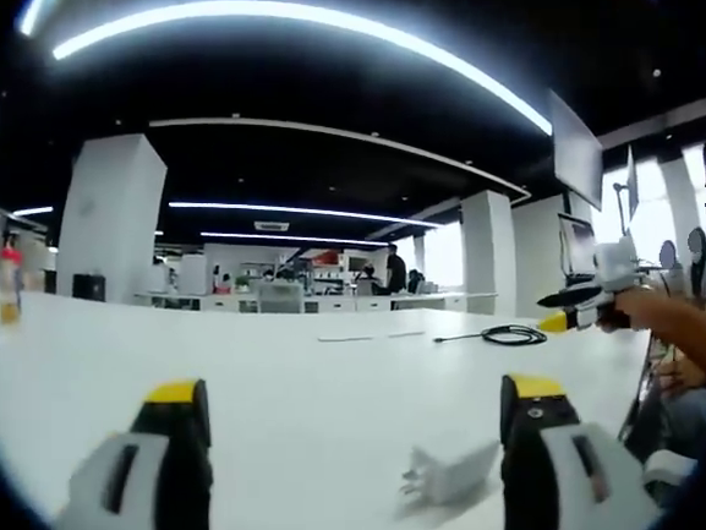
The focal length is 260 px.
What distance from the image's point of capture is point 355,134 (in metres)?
2.79

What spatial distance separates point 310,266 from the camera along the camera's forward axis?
19.169 ft

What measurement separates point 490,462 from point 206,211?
5.87 metres

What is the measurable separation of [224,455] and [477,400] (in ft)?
0.84

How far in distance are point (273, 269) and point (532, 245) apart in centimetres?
569.9

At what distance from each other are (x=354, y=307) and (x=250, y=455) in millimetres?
2590

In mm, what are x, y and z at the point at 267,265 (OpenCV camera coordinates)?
(-1923, 1, 5594)

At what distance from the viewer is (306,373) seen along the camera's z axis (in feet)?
1.17

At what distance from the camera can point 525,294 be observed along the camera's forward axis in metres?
4.53

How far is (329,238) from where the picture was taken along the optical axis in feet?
19.59

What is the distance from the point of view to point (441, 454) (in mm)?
104

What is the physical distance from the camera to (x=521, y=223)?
474.3cm

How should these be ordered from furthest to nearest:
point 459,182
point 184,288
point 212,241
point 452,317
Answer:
point 212,241 > point 459,182 > point 184,288 > point 452,317

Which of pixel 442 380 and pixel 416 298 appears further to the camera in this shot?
pixel 416 298

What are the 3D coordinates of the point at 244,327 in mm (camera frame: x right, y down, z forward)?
(-335, 193, 730)

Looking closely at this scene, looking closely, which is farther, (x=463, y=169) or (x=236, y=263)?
(x=236, y=263)

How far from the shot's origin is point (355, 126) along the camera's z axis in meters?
2.81

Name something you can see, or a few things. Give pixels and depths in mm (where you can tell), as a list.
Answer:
- black Type-C cable (510, 337)
- white desk (297, 372): 357 mm
- white charger adapter (449, 474): 94 mm
